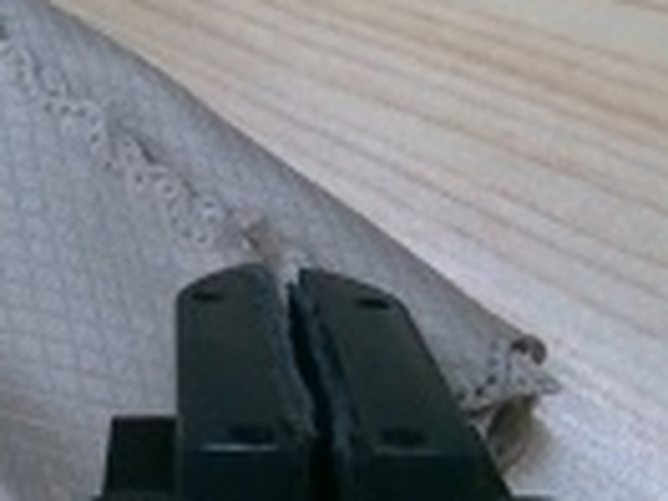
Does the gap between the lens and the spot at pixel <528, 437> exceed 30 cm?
No
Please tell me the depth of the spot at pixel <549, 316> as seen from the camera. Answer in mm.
139 mm
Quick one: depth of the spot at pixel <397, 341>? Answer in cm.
9.0 cm
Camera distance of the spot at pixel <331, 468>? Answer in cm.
7.9 cm
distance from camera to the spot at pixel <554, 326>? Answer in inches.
5.4 in
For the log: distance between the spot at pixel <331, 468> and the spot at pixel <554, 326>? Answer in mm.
65 mm
